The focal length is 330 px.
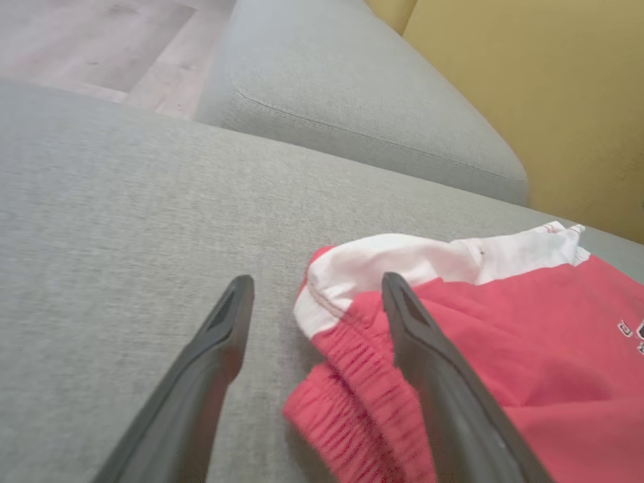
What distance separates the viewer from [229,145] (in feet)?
0.81

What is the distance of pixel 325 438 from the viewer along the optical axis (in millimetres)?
97

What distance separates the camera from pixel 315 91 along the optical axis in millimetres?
453

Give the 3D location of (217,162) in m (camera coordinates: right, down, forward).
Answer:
(-0.071, -0.054, 0.224)

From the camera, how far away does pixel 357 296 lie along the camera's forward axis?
0.398 feet

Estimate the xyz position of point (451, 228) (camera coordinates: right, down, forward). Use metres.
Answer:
(0.100, -0.010, 0.255)

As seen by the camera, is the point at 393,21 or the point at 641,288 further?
the point at 393,21

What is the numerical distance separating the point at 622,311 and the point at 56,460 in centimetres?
31.3

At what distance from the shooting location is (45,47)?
3.253ft

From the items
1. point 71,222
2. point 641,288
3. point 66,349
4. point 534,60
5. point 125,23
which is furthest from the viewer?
point 125,23

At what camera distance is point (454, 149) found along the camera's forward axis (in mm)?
509

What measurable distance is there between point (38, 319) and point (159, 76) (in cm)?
122.9

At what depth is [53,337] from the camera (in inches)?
4.32

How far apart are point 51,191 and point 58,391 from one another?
10.7 centimetres

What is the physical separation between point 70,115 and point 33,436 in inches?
8.23

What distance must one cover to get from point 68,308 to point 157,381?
0.152 feet

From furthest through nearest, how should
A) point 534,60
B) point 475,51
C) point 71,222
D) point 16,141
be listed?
point 475,51 → point 534,60 → point 16,141 → point 71,222

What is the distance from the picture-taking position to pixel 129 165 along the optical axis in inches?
7.58

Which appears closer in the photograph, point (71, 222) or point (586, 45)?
point (71, 222)

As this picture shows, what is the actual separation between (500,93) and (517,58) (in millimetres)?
76

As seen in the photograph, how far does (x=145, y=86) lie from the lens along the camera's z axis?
3.328ft

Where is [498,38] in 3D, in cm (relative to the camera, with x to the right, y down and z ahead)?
(42.2, -48.6, 79.3)

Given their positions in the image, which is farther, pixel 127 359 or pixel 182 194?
pixel 182 194
